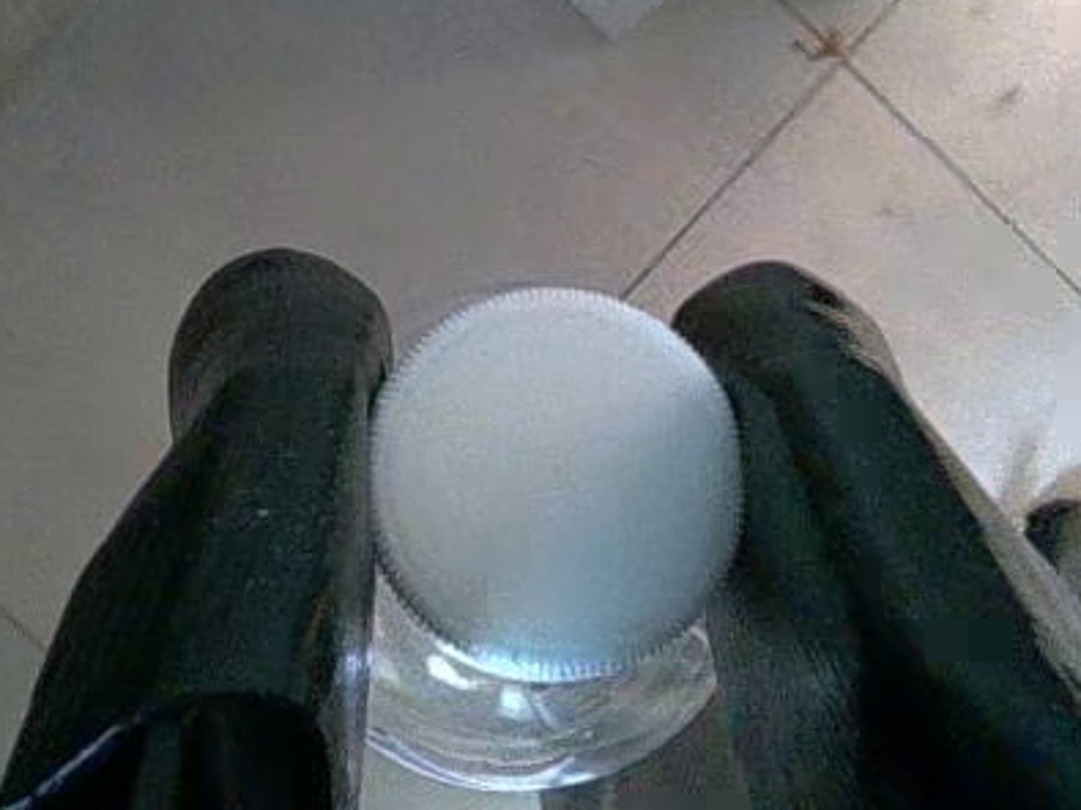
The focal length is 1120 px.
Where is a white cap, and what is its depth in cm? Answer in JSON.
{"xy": [556, 472], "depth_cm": 8.1}
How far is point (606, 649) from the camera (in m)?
0.077
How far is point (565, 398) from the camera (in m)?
0.084
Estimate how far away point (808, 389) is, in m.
0.079
